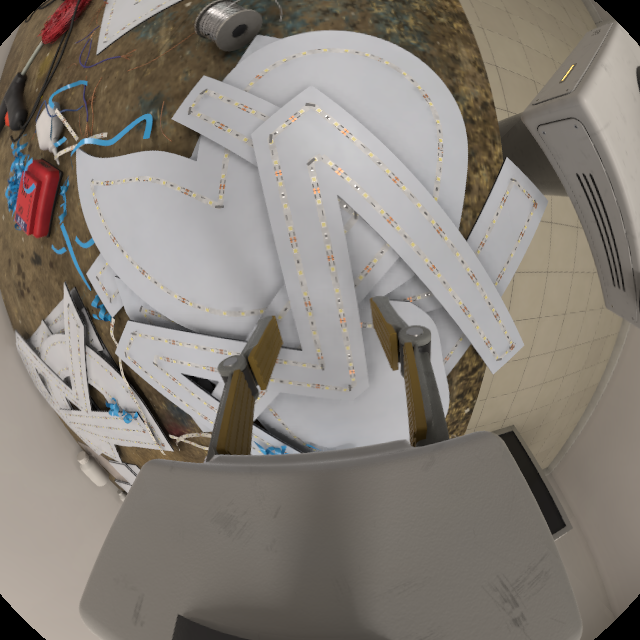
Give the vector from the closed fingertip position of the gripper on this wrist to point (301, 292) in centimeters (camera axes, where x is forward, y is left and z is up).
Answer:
(2.0, 1.7, 2.9)

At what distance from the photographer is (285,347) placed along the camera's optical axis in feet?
0.701

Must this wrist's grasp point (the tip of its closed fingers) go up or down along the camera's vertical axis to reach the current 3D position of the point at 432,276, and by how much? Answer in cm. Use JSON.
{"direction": "up", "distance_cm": 4.2}

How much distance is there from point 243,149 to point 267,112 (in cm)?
3.5

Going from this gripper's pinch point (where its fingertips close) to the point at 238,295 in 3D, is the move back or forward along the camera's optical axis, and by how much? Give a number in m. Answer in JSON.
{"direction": "forward", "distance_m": 0.030}

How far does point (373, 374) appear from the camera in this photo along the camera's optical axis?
23.8 cm

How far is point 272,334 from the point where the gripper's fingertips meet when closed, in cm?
3.6

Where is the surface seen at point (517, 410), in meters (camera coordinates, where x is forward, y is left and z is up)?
(1.335, -1.397, -0.640)

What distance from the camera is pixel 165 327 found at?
0.682 ft

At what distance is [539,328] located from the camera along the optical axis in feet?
3.521

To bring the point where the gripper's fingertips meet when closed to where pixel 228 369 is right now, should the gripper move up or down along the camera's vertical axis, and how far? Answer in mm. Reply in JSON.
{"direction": "down", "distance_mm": 18}

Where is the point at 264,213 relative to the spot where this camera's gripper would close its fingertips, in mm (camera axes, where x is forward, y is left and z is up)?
(4, 45, 88)

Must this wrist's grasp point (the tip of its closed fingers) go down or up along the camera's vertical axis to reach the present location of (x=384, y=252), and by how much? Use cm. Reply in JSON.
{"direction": "up", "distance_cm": 5.9}

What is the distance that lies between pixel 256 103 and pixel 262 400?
0.264m

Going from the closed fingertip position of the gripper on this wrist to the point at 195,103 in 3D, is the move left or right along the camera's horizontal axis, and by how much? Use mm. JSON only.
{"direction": "left", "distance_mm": 103}

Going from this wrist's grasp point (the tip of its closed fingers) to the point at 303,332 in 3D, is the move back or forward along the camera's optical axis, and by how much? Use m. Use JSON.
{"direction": "forward", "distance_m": 0.034}

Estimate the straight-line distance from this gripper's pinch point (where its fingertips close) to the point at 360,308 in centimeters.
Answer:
4.8

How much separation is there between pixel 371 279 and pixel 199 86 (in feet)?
0.719

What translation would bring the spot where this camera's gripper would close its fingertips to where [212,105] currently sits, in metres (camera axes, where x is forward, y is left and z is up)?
(-0.037, 0.087, 0.176)

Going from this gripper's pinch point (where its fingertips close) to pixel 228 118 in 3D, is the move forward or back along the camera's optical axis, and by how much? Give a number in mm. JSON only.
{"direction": "back", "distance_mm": 31}
